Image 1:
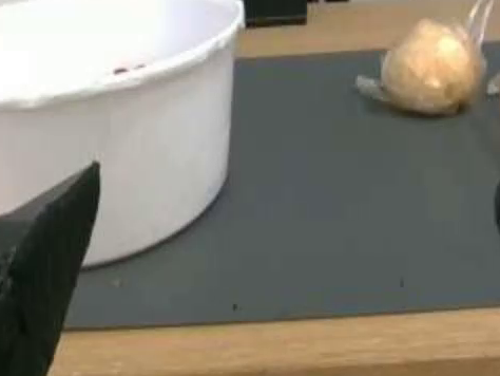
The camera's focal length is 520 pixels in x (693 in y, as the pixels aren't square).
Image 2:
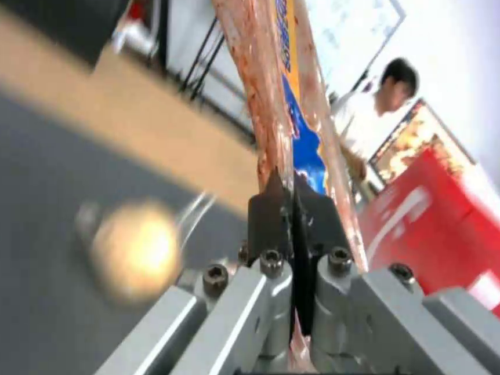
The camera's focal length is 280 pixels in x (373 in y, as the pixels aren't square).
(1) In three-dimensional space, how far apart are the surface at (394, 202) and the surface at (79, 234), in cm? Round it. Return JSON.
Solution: {"estimate_cm": 39}
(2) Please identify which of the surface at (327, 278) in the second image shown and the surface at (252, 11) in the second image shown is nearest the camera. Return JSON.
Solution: {"estimate": "surface at (327, 278) in the second image shown"}
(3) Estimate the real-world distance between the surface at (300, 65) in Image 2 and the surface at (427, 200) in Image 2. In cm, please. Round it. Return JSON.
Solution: {"estimate_cm": 28}
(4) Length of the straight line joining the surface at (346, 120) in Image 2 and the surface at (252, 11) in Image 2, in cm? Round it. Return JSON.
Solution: {"estimate_cm": 198}
